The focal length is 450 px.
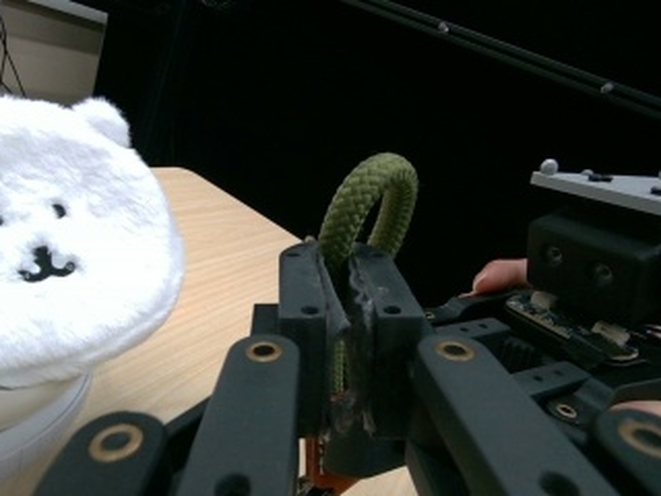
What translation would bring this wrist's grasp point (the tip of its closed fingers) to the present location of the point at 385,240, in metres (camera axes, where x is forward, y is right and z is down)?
(0.029, 0.016, -0.010)

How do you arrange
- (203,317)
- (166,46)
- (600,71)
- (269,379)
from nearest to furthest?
(269,379)
(203,317)
(600,71)
(166,46)

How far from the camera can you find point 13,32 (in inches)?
52.35

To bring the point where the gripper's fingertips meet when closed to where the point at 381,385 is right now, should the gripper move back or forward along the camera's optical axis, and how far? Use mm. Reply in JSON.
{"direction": "back", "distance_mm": 32}

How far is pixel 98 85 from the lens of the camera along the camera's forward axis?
125.8 centimetres

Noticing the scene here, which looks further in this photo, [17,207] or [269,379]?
[17,207]

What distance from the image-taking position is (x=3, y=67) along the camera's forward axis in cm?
135.7

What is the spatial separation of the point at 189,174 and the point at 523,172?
2.573ft

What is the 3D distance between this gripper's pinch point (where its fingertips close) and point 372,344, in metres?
0.036

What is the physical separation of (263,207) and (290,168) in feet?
0.498

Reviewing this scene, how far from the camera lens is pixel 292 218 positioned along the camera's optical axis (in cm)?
132.0

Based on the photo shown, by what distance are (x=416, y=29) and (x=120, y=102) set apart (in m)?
0.864

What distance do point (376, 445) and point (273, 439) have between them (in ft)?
0.255

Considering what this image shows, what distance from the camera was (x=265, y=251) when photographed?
0.544m

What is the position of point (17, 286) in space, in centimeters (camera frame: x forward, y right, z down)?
(17.7, -13.2, 1.6)

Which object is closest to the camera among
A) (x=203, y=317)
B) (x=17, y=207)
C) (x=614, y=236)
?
(x=614, y=236)

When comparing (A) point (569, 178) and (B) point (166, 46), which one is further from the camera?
(B) point (166, 46)

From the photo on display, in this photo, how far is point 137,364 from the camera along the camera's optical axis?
30.2cm

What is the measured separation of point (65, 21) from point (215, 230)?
1.377 m

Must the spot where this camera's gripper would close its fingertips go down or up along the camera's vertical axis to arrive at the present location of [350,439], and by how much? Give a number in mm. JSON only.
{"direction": "down", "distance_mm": 39}

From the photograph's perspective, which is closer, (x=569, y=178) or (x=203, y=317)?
(x=569, y=178)

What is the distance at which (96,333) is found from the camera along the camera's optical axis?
0.189 m

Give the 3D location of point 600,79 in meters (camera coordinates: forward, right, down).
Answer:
(1.006, 0.577, -0.362)

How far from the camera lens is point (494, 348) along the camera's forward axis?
0.180m

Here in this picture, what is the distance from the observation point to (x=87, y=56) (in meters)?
1.545

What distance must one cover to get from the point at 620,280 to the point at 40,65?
1.792m

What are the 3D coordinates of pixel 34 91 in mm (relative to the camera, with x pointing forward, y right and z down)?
(1468, -1028, -542)
